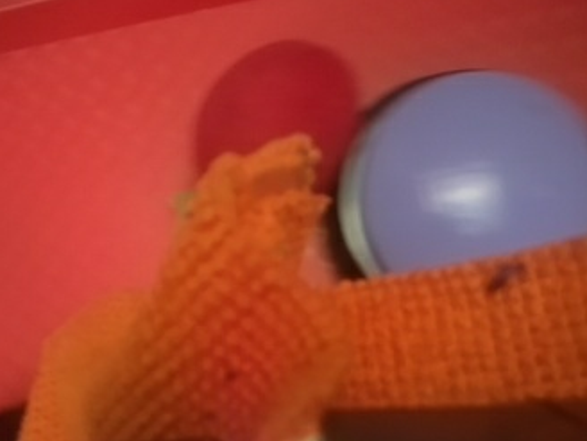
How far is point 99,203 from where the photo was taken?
188 millimetres

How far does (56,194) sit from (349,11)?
0.110 metres

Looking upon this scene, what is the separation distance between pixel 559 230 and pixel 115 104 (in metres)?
0.137

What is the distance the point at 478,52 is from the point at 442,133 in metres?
0.049

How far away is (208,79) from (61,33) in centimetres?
5.1

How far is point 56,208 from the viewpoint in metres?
0.188

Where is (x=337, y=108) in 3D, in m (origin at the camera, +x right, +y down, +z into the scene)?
(0.013, -0.033, 0.178)

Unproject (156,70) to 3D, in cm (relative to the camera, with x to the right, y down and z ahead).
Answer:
(-4.4, -4.8, 19.2)

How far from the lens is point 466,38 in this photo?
0.626ft

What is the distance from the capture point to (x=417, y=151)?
15.6 cm

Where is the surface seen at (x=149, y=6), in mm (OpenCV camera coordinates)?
(-46, -68, 192)

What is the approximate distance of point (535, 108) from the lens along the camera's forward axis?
15.9 cm

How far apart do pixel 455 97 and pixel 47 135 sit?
0.413 feet

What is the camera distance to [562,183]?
156mm

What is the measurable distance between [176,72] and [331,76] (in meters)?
0.050

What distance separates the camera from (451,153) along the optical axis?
156 mm

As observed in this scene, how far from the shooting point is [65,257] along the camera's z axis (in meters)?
0.186

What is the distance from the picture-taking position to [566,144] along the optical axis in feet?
0.518
